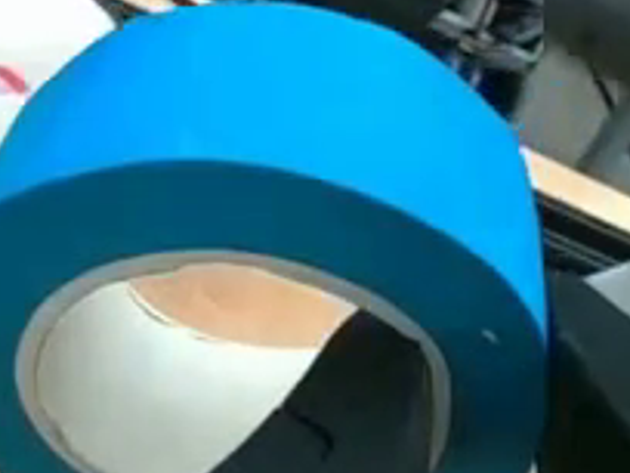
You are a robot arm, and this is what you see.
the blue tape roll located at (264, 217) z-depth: 3 in
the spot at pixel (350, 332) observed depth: 4 in
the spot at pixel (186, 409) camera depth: 5 in
